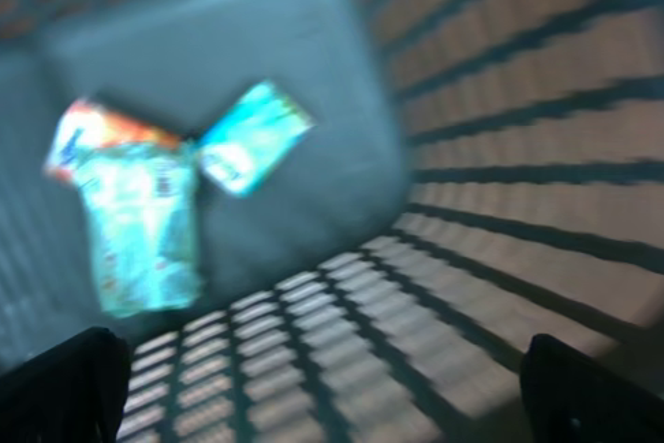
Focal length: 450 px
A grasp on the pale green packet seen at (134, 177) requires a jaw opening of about 3 in.
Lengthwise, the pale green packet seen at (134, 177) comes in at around 5 in.
